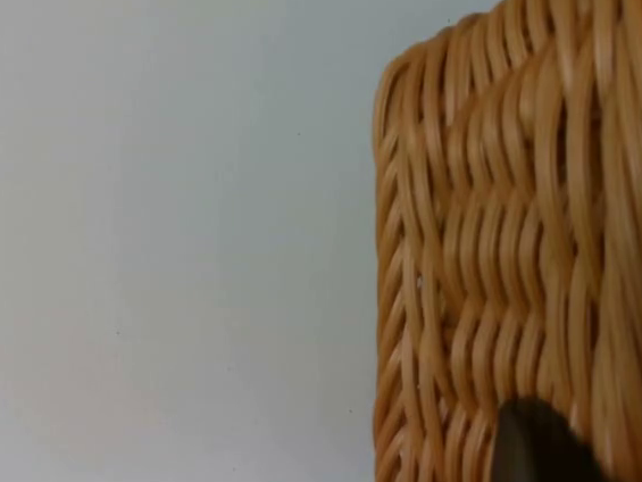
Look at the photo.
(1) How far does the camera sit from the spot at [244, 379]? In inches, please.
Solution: 10.3 in
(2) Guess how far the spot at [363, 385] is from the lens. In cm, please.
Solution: 29.0 cm
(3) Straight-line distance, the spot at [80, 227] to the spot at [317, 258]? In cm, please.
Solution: 9.3 cm
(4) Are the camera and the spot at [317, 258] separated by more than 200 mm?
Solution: yes
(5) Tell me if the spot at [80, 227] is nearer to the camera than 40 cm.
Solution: yes
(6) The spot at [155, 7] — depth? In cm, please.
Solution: 25.4 cm
